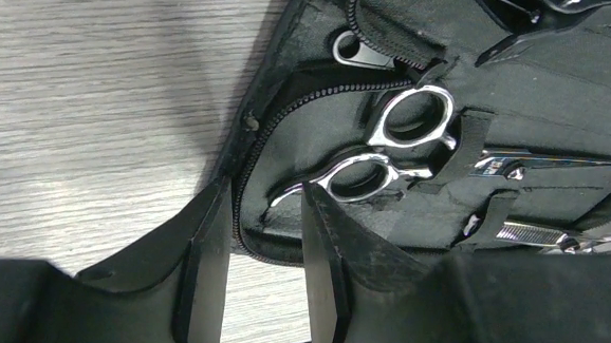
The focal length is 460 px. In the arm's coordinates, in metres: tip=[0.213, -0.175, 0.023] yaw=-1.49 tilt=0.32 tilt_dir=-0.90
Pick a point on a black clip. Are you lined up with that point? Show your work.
Black clip: at (538, 4)
Spot straight below the gripper: (261, 182)
Error right in the picture ≈ 0.068 m
Error up in the picture ≈ 0.062 m
Picture right, in the arm's axes = (cos(yaw), sin(yaw)) = (cos(-1.49), sin(-1.49)) = (0.081, -0.997)
Picture up, in the arm's axes = (-sin(yaw), cos(yaw)) = (0.997, 0.081)
Move = error right * picture right + error up * picture up = 0.068 * (0.081, -0.997) + 0.062 * (0.997, 0.081) = (0.067, -0.063) m
Goal = tip + move = (0.213, -0.175) + (0.067, -0.063) = (0.280, -0.238) m
Distance to move = sqrt(0.067^2 + (-0.063)^2) = 0.092 m
Lined up (within 0.02 m)? 0.092 >= 0.02, so no
